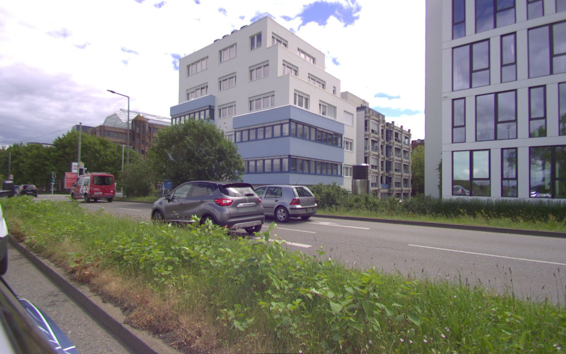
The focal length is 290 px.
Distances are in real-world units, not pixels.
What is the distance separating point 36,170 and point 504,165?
85.6 metres

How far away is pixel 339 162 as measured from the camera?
37.9 m

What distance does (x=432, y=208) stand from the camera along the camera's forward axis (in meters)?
19.8

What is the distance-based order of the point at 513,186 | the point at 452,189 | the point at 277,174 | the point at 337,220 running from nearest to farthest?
the point at 337,220 → the point at 513,186 → the point at 452,189 → the point at 277,174

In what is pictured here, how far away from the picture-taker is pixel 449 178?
2012 centimetres

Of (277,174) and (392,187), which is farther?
(392,187)

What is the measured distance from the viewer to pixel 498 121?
18.6m

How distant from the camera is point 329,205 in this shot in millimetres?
10794

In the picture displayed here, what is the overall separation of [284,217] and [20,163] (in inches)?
3576

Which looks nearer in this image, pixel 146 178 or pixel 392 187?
pixel 146 178

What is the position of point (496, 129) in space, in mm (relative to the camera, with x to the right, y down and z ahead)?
(13666, -2820, 18473)

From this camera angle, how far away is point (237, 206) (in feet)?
22.5

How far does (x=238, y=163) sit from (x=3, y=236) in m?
16.0

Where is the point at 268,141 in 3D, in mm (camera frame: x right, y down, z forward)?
(-1041, -3686, 31941)

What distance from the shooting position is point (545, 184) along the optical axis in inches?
671

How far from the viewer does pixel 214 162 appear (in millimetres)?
19621

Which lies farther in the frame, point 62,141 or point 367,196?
point 62,141

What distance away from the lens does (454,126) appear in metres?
20.2

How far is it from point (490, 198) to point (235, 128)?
26.3 metres

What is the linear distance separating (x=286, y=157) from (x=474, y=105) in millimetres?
16539

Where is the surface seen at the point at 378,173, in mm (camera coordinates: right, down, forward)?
(20662, -613, 60989)

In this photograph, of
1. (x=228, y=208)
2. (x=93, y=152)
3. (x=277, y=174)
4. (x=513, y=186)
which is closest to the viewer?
(x=228, y=208)

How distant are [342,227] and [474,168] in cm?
1457
